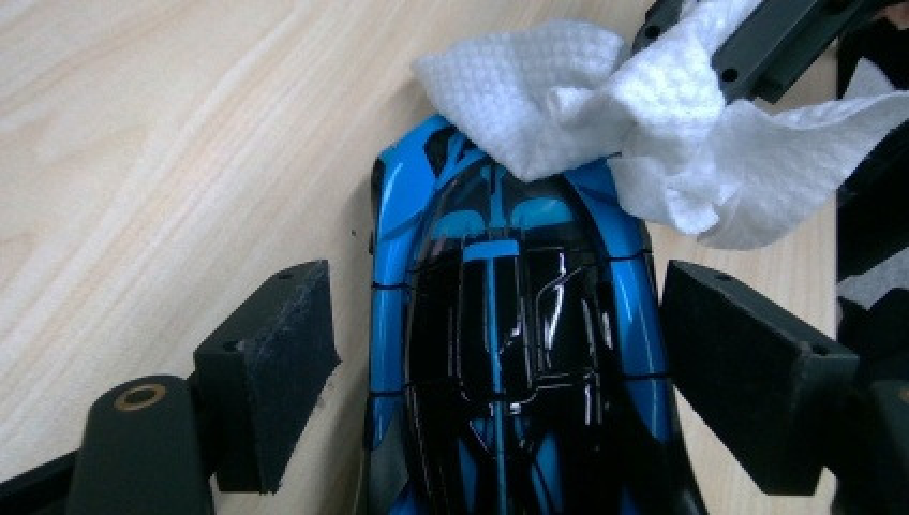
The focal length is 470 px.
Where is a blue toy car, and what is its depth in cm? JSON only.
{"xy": [522, 423], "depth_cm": 7.7}
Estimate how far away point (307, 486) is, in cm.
10.9
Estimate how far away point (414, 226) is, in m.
0.104
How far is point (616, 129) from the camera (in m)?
0.086
